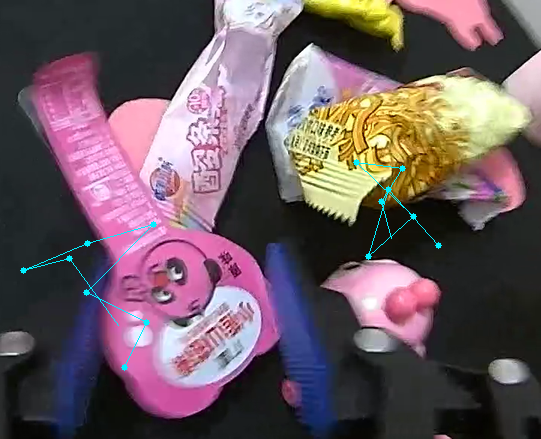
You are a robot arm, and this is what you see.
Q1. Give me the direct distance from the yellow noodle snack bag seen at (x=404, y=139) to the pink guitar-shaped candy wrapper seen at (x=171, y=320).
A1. roughly 85 mm

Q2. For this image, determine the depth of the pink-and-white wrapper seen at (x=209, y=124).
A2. roughly 144 mm

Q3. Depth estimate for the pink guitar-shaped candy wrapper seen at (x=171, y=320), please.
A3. roughly 108 mm

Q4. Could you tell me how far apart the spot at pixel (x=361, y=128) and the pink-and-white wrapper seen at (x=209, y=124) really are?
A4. roughly 48 mm

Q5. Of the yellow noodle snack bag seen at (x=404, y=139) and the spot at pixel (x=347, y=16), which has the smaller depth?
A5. the yellow noodle snack bag seen at (x=404, y=139)

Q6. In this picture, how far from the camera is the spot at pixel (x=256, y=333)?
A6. roughly 117 mm

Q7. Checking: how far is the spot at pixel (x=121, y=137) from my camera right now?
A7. roughly 144 mm

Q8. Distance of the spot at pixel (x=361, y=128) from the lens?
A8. roughly 138 mm

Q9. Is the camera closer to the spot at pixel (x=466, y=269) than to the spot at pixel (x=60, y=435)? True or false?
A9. false

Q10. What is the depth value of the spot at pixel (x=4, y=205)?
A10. roughly 119 mm

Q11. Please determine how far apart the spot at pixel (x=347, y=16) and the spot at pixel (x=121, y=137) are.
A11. roughly 121 mm

